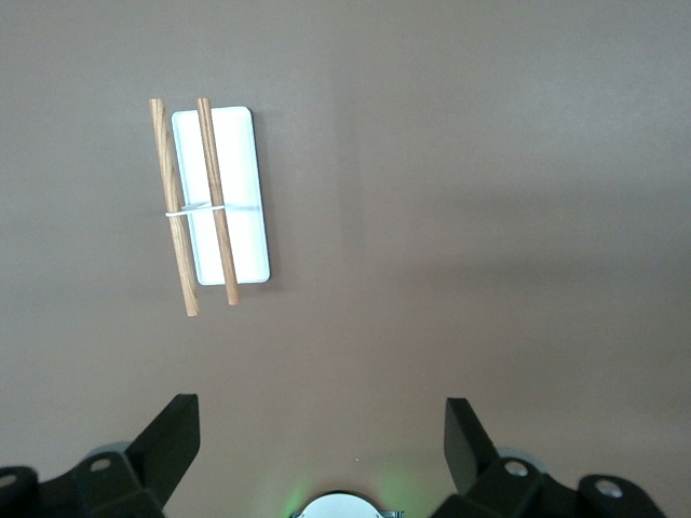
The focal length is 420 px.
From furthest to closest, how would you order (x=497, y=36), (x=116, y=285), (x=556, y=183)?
(x=116, y=285)
(x=556, y=183)
(x=497, y=36)

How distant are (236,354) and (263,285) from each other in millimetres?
121

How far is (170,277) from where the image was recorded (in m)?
0.611

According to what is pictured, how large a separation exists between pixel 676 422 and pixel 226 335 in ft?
2.285

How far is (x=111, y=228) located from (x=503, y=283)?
1.852 ft

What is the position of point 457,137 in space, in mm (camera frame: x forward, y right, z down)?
(545, 141, -165)

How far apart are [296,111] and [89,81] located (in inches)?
10.94

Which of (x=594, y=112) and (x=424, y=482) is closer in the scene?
(x=594, y=112)

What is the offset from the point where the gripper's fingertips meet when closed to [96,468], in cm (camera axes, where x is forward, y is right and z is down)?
(-6.1, -5.3, -1.1)

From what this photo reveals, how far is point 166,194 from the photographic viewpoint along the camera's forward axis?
17.76 inches

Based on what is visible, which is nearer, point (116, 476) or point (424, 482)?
point (116, 476)

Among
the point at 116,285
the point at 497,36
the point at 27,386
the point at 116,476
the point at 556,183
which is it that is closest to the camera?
the point at 116,476

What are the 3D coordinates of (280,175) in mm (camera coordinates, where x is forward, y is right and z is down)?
(568, -93, -120)

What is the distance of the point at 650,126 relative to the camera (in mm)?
531

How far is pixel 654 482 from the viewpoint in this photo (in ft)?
2.168

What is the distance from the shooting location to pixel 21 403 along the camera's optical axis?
67.5cm

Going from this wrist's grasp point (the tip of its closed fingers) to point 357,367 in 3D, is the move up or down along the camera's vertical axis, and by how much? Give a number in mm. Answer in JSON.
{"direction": "down", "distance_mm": 95}

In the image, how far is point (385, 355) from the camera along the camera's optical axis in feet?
2.057

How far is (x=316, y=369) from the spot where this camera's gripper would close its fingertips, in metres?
0.486

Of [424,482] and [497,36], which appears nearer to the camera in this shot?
[497,36]

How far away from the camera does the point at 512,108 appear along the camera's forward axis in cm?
53.3

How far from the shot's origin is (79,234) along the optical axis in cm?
60.1

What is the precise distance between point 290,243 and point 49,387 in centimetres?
46.7

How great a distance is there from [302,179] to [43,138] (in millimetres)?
361

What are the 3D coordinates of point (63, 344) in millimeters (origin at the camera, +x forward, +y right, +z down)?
(646, -445, 127)

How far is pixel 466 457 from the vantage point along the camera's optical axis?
12.2cm

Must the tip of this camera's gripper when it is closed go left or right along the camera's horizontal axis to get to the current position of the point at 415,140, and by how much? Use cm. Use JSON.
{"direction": "right", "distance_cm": 9.7}
